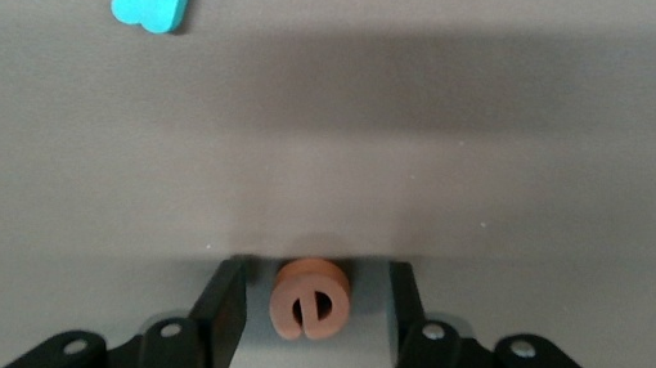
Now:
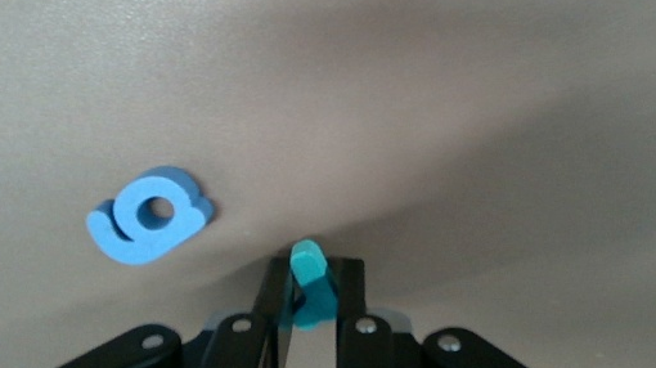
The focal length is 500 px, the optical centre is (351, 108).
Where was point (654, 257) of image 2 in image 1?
[581, 132]
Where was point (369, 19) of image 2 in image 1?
out of view
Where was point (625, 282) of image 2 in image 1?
[542, 148]
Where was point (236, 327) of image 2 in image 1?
on the gripper
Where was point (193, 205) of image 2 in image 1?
out of view
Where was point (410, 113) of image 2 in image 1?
out of view
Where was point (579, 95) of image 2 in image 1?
out of view
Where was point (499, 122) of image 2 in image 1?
out of view
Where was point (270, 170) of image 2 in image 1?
out of view
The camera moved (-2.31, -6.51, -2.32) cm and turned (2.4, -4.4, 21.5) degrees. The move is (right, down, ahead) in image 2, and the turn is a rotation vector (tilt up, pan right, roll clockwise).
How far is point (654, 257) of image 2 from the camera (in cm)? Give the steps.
In image 1: (581, 132)
Lens distortion: small
Corrected for the turn = (581, 132) rotated by (-2.4, 4.4, -21.5) degrees = (625, 57)
Parallax in y = 57 − 257 = -200 px
Pixels from centre = 57 − 108 = -51 px
Depth = (focal length × move down − pixels from centre × move ahead) ÷ parallax = (500 × (-6.51) − (-51) × (-2.32)) ÷ (-200) = (-3255 − 118.32) ÷ (-200) = -3373.32 ÷ (-200) = 16.9 cm
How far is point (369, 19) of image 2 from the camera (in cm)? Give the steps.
In image 1: out of view, so can't triangulate
Depth by eye ≈ 14.7 cm
